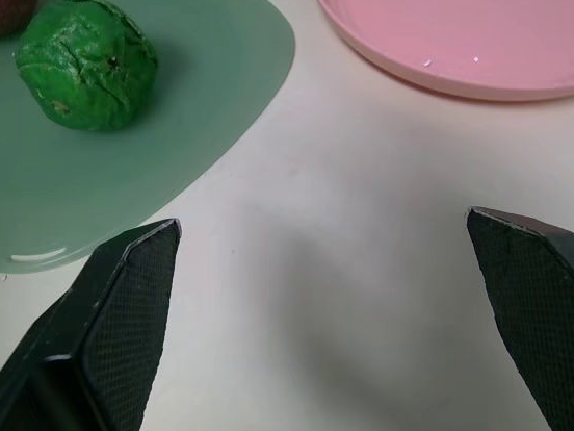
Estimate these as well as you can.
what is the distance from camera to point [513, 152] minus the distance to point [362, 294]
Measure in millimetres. 27 millimetres
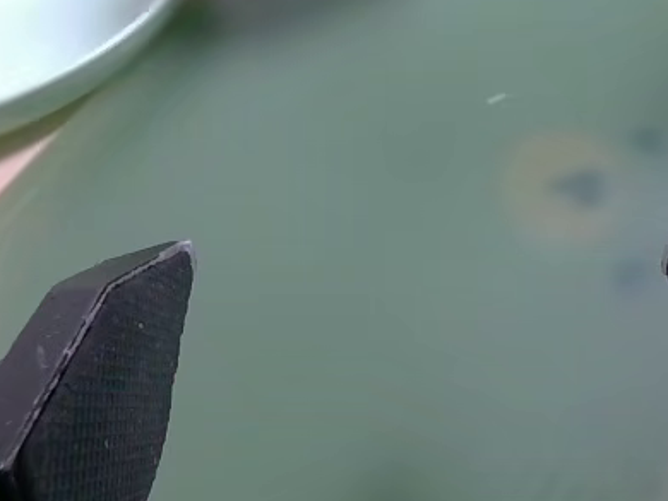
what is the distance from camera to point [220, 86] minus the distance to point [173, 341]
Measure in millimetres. 140 millimetres
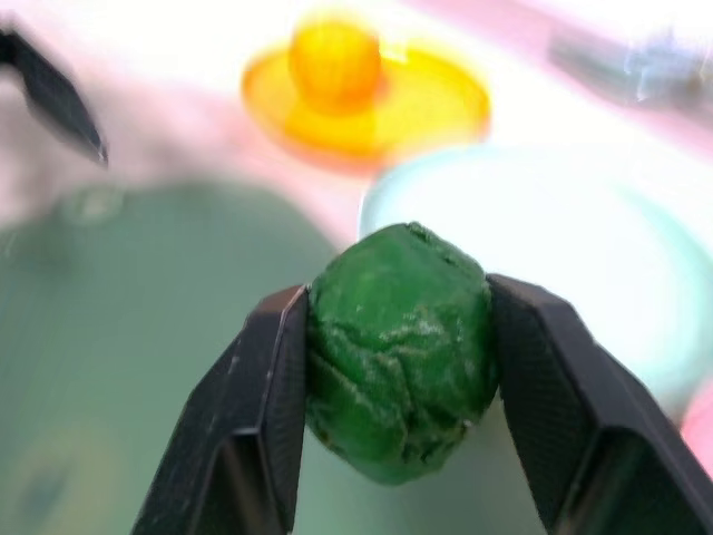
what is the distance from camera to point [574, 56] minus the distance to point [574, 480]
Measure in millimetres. 390 millimetres
